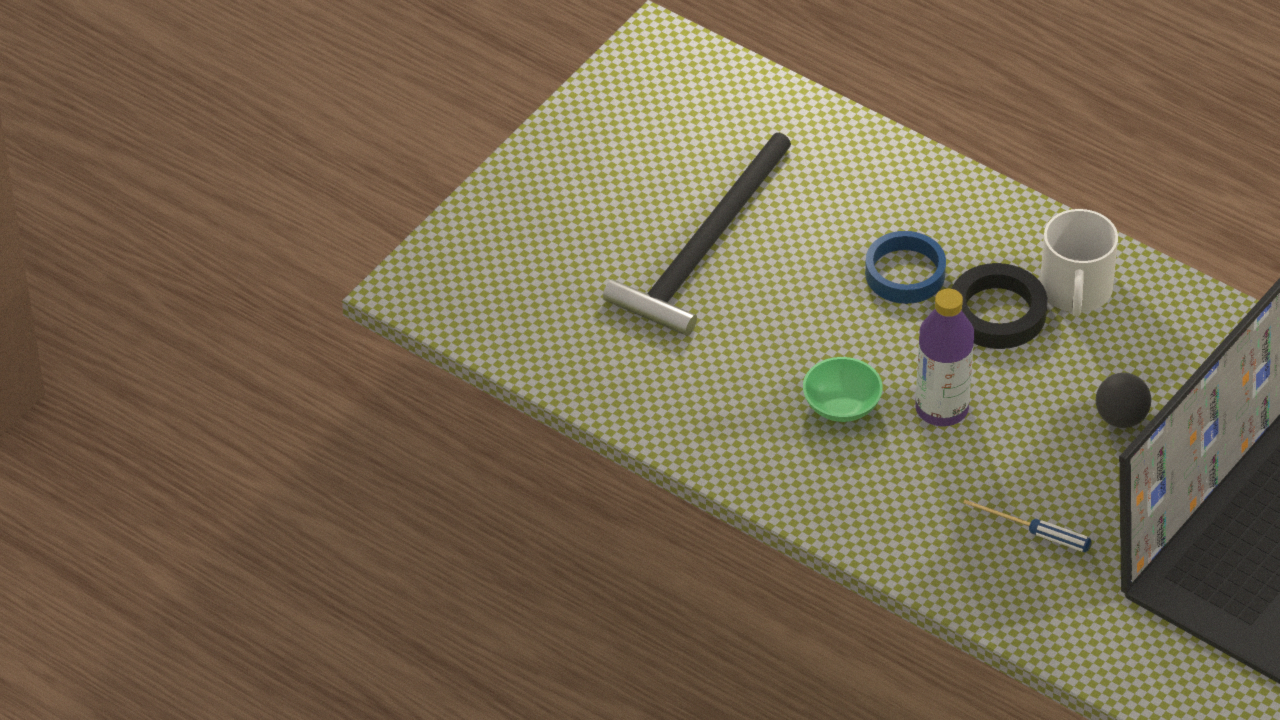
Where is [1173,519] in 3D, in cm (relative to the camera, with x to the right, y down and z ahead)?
(58.3, 17.4, 502.9)

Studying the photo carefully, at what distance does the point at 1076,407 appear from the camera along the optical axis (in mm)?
5198

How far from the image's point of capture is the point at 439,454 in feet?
19.628

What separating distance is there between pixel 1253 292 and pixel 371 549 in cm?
124.3

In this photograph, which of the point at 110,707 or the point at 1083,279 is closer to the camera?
the point at 1083,279

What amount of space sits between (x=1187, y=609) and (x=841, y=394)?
48.5 centimetres

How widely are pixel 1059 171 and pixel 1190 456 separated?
136.4 cm

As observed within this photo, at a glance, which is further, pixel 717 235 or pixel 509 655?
pixel 509 655

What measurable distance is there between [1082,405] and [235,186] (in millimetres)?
1554

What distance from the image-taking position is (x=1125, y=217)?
6254 millimetres

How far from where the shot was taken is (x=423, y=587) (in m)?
5.836

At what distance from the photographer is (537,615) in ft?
19.044

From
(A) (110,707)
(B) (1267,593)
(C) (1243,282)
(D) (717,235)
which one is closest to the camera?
(B) (1267,593)

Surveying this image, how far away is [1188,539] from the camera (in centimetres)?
505.3

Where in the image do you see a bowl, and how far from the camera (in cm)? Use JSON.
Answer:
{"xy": [842, 388], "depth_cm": 521.4}

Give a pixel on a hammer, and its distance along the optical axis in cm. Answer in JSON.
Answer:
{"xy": [697, 247], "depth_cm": 533.2}

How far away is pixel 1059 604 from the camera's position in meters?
5.010

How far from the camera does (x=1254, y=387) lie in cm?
507.0

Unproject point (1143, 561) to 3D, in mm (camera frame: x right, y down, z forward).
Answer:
(548, 219, 5006)
